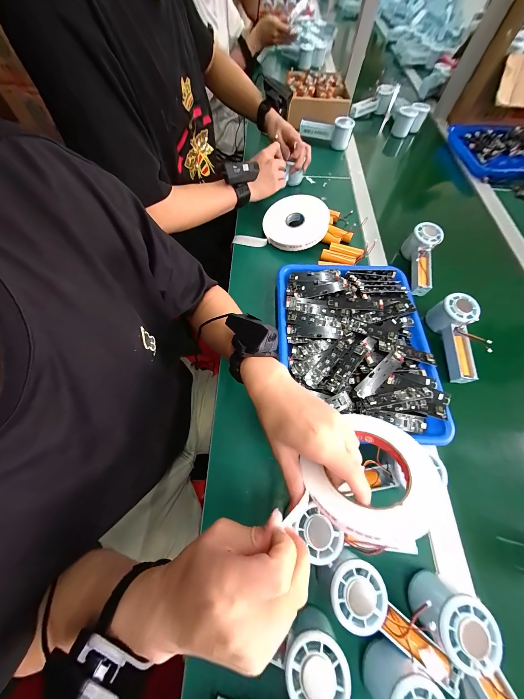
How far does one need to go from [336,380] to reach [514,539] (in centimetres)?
34.3

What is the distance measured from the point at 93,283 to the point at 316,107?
90.2 cm

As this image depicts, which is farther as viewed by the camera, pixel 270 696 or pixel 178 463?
pixel 178 463

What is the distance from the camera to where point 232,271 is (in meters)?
0.561

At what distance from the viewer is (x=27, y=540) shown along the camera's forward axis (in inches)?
7.97

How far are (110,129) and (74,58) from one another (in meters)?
0.065

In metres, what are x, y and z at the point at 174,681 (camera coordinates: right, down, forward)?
(-0.170, 0.647, 0.463)

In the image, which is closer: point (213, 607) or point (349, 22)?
point (213, 607)

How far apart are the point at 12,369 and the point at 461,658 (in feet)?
1.476

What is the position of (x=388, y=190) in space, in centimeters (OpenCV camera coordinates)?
(51.2, -64.2, 96.1)

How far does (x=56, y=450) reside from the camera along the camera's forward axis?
0.644 ft

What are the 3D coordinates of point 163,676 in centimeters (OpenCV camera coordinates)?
(-19.4, 64.1, 46.6)

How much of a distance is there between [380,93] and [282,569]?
1.267 metres

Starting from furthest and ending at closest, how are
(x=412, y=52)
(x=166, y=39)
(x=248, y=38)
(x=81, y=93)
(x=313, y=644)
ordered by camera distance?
(x=412, y=52)
(x=248, y=38)
(x=166, y=39)
(x=81, y=93)
(x=313, y=644)

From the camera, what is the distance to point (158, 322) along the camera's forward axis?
30.1cm

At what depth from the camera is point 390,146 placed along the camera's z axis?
2.725 ft

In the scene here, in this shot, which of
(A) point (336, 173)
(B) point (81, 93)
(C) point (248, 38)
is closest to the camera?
(B) point (81, 93)

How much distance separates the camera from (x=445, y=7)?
3.880ft

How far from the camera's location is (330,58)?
3.617ft

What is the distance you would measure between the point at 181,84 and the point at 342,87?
62.2cm

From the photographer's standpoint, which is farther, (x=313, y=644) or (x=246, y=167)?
(x=246, y=167)

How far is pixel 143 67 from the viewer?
33.3cm

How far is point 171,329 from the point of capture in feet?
1.122
